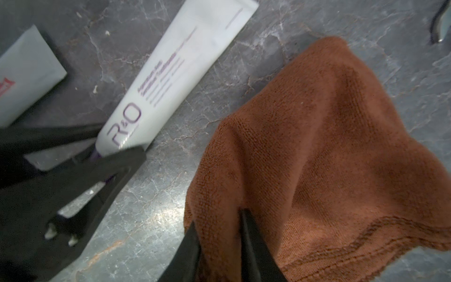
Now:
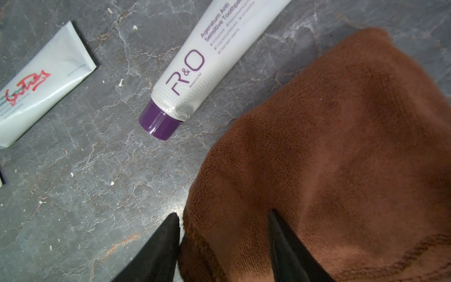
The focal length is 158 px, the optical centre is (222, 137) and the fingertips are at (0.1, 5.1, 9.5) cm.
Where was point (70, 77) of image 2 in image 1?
[37, 84]
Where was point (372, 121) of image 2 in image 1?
[335, 121]
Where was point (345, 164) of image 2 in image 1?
[311, 158]
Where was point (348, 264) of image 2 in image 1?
[314, 246]
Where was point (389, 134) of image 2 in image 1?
[347, 132]
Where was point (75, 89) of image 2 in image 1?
[44, 97]
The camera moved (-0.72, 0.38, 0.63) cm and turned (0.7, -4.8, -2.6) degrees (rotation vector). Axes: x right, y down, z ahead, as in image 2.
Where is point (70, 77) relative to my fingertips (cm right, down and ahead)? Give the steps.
In image 1: (37, 84)
Lens distortion: small
Without the rotation = (37, 84) rotated by (-0.7, 4.8, 2.6) degrees = (69, 83)
Disparity in y = 83 − 77 = 6 px, too small to triangulate
Depth by eye ≈ 14.8 cm
Right of the camera ≈ -14.3 cm
Down from the camera ≈ -5.3 cm
From the fingertips = (right, down, depth) − fingertips = (-14.3, -5.3, 14.8) − (0.1, 5.1, 9.5) = (-14.4, -10.4, 5.3) cm
If I closed now, would that point be between the fingertips? no
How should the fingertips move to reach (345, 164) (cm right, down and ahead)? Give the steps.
In image 1: (311, 158)
Lens distortion: small
Without the rotation = (311, 158) rotated by (-0.7, 4.8, 2.6) degrees = (328, 166)
Disparity in x = 328 − 345 = -17 px
Pixels from centre = 328 − 222 = 106 px
Depth = (focal length × move right − pixels from centre × move ahead) / disparity = (158 × (-0.72) − 106 × 0.63) / (-17) = (-113.76 − 66.78) / (-17) = -180.54 / (-17) = 10.6 cm
Right of the camera = (x − centre x) × depth / focal length = (345 − 222) × 10.6 / 158 = 8.3 cm
Down from the camera = (y − centre y) × depth / focal length = (164 − 137) × 10.6 / 158 = 1.8 cm
From the fingertips = (right, down, depth) − fingertips = (8.3, 1.8, 10.6) − (0.1, 5.1, 9.5) = (8.2, -3.3, 1.1) cm
If I closed now, would that point be between the fingertips? no
